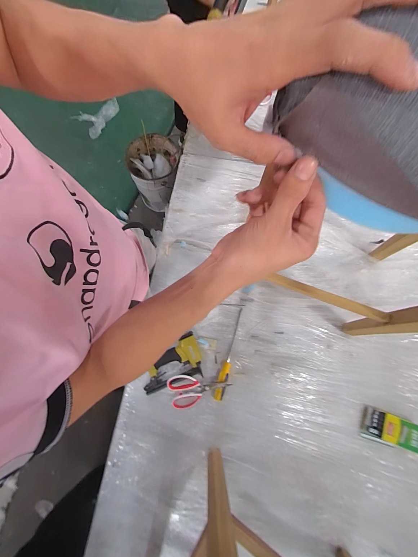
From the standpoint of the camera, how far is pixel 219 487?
0.635 meters

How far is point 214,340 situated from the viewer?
74.0 cm

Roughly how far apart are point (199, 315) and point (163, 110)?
197.7 cm

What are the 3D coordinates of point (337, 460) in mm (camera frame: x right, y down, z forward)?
(376, 533, 669)

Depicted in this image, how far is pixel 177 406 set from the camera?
0.694 metres

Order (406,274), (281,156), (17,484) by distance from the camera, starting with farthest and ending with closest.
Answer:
(17,484), (406,274), (281,156)

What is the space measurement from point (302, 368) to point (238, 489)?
0.391 metres

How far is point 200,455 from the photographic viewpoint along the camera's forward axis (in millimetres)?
669

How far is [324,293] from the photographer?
549 millimetres

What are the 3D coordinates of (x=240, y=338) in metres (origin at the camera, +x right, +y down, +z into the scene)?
(0.102, 0.197, 0.748)

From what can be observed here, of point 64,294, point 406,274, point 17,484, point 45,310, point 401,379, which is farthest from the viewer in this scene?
point 17,484

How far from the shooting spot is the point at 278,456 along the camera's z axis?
0.654 metres

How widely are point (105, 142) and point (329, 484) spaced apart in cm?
214.7

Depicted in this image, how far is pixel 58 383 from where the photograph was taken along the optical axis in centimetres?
23.4

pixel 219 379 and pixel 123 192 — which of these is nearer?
pixel 219 379

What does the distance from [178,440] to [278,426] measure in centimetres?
29.9

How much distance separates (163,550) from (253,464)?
38.6cm

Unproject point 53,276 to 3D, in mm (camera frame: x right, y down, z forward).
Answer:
(-156, -2, 228)

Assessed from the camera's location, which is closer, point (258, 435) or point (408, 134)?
point (408, 134)

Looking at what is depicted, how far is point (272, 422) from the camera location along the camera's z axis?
0.684 metres

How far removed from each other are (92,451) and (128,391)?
0.755 metres

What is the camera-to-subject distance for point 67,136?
1.566 m

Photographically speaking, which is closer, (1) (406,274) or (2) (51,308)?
(2) (51,308)
